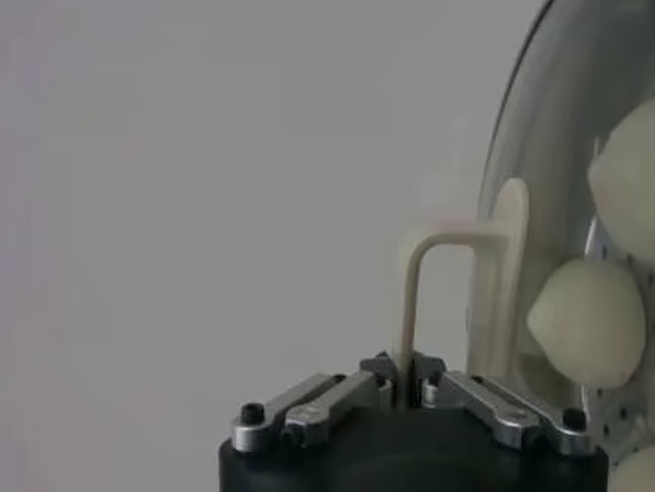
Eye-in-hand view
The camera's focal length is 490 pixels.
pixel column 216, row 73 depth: 0.49 m
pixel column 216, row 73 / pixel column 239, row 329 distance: 0.25 m
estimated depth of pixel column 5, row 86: 0.50 m
